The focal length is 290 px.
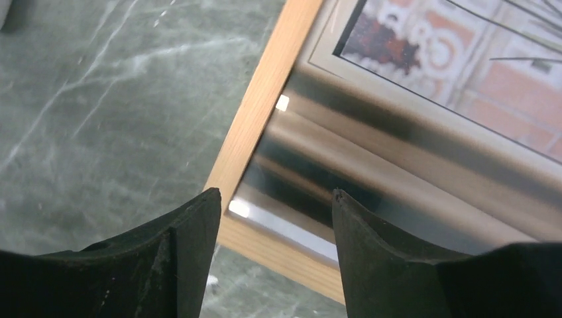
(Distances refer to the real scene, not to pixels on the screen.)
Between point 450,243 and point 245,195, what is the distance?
0.474 ft

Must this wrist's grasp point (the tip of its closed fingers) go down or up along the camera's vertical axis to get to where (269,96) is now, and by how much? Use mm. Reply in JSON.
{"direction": "up", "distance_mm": 58}

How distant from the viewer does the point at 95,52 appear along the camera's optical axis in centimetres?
21.2

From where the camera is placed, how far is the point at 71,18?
21.0cm

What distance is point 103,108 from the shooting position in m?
0.218

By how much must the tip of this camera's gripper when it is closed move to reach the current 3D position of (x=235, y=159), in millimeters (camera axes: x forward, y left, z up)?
(41, 28, 18)

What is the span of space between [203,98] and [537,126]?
227 millimetres

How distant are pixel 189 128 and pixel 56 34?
0.122 m

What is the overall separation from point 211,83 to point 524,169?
0.223 m

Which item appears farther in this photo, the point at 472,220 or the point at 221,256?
the point at 221,256

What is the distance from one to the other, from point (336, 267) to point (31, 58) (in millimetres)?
275

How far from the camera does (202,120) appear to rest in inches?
8.36

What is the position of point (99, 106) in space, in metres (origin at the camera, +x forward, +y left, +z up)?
(0.218, 0.143, 0.039)

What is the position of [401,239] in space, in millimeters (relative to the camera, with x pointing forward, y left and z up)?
(82, -33, -23)

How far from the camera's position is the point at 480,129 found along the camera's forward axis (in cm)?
18.9

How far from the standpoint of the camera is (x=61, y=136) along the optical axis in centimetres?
22.5

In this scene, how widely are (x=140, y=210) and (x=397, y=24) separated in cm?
23.2

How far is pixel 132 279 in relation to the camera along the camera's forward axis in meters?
0.065

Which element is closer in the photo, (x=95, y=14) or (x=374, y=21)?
(x=374, y=21)

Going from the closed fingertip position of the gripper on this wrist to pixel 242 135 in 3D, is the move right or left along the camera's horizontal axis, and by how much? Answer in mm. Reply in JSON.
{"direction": "left", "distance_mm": 22}

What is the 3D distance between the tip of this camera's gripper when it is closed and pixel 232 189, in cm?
5.4

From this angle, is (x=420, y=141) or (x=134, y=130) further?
(x=134, y=130)

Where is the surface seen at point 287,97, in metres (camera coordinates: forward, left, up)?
(0.191, -0.001, 0.040)

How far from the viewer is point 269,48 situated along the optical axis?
179 millimetres

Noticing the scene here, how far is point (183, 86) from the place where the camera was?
0.210 meters
